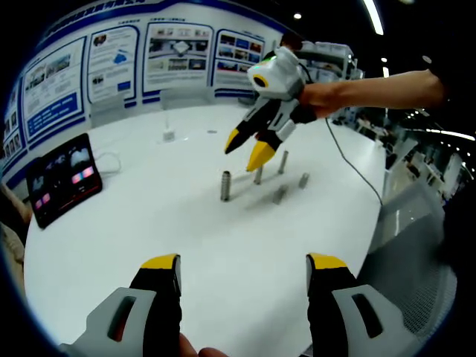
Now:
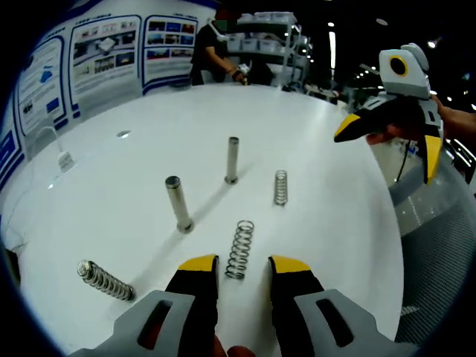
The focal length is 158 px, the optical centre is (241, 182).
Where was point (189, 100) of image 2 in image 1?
hidden
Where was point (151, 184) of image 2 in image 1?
[239, 163]
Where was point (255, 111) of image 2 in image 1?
[303, 139]
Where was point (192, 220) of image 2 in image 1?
[260, 181]
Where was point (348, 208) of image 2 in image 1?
[340, 200]
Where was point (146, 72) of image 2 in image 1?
[215, 80]
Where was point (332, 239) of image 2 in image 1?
[323, 206]
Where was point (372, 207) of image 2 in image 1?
[358, 206]
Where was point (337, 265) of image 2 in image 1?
[322, 216]
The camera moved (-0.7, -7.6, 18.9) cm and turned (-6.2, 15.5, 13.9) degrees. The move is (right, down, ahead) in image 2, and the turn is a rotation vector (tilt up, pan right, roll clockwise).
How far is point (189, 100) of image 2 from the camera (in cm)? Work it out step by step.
Match in image 1: hidden, so can't triangulate
Estimated depth ≈ 56.1 cm
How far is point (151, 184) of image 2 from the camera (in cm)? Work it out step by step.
Match in image 1: (239, 163)
Lens distortion: too large to triangulate
Estimated depth ≈ 17.9 cm
